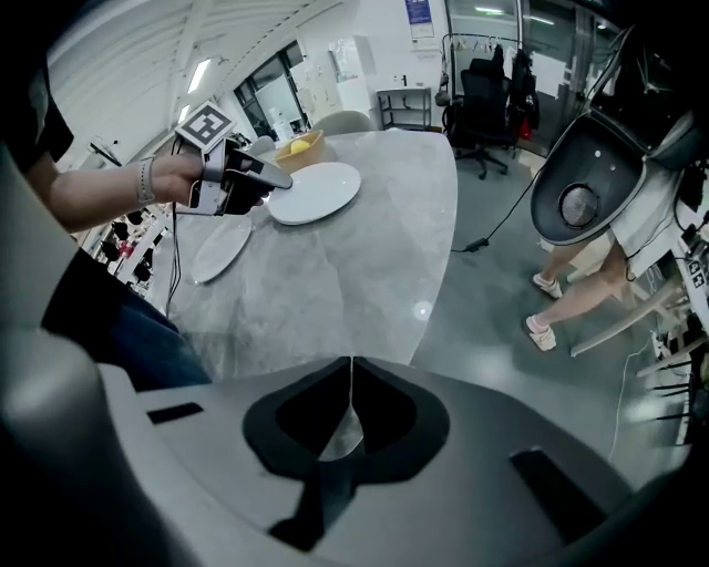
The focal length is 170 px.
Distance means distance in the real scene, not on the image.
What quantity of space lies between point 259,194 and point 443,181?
0.297 metres

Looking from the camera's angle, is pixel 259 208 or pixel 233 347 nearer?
pixel 233 347

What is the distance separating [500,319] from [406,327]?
1.028 meters

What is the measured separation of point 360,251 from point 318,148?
0.338 metres

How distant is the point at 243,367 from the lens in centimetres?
14.5

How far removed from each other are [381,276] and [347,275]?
0.036m

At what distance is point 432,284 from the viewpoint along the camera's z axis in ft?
0.487

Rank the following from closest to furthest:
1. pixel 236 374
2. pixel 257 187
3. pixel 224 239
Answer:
pixel 236 374, pixel 257 187, pixel 224 239

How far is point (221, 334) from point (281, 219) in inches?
7.11

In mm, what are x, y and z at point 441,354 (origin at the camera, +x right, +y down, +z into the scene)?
(453, 414, 778)

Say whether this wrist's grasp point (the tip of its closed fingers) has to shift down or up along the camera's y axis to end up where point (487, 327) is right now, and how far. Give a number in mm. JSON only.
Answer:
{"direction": "down", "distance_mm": 230}

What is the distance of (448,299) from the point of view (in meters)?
0.903

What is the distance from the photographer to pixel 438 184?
0.219m

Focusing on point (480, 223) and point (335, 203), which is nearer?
point (335, 203)

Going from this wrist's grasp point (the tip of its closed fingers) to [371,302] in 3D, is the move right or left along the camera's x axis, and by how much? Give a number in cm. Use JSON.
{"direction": "right", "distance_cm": 2.2}

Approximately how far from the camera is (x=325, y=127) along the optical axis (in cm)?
51.3

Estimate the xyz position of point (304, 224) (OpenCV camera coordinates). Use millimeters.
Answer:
(-76, -78, 235)

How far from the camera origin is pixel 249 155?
0.185 m

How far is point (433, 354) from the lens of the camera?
79.0cm

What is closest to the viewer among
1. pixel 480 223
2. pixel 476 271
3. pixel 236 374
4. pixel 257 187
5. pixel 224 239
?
pixel 236 374

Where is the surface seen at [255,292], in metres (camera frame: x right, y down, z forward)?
(-0.126, 0.020, 0.191)

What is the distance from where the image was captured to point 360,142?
1.231 ft

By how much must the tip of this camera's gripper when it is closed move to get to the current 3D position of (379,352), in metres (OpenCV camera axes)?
(0.027, 0.010, 0.023)

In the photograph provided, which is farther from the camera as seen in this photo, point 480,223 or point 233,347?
point 480,223

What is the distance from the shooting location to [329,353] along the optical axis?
138mm

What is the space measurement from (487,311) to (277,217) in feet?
3.584

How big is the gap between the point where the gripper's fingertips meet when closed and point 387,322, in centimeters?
5.0
